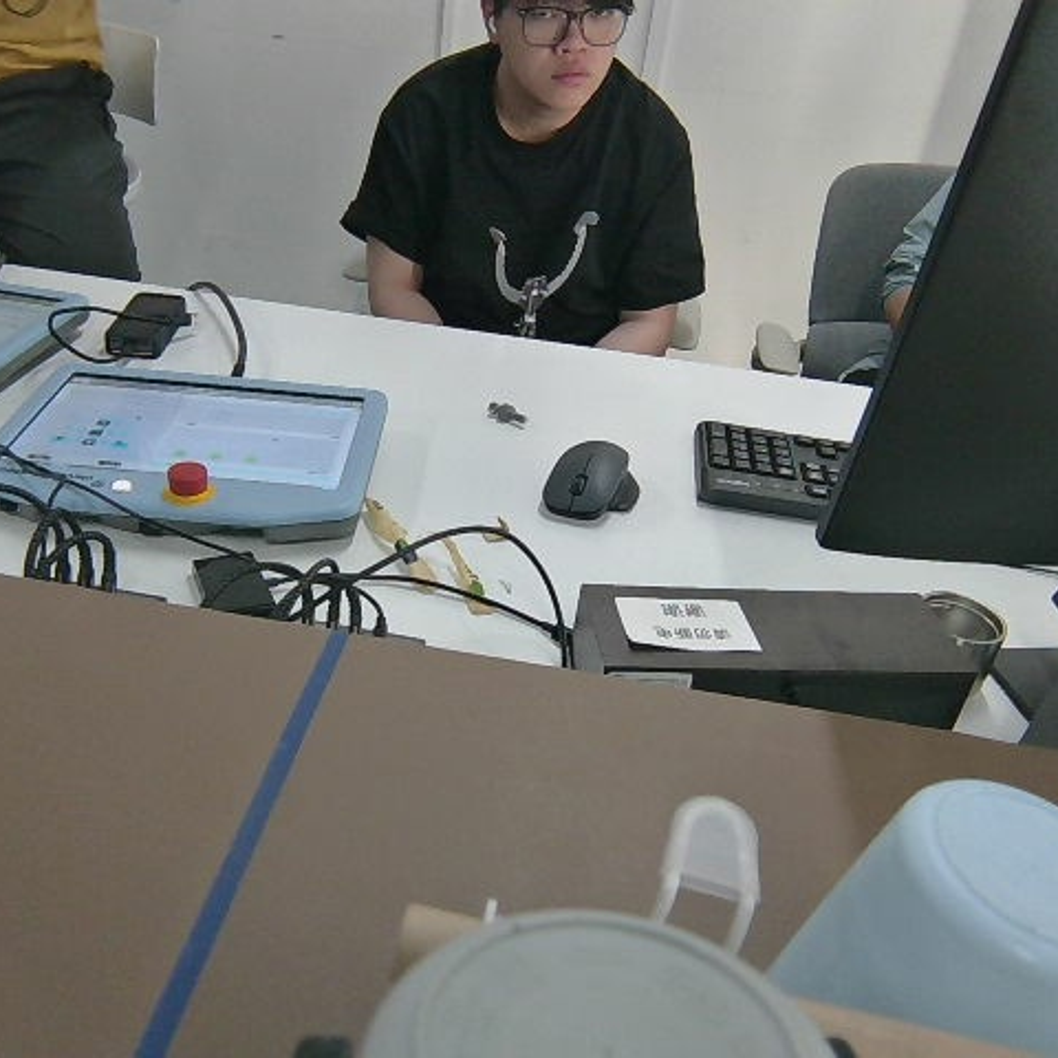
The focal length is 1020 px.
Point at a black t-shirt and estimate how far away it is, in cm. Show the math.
Pixel: (448, 177)
Opposite edges: (366, 171), (694, 216)
Apparent size = √((694 − 366)² + (216 − 171)²) = 331 px
Physical size ≈ 48.4 cm
Depth = focal length × physical size / apparent size = 1020 × 48.4 / 331 = 149.1 cm
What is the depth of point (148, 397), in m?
0.882
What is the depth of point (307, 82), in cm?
223.5
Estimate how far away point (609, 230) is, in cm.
146.4
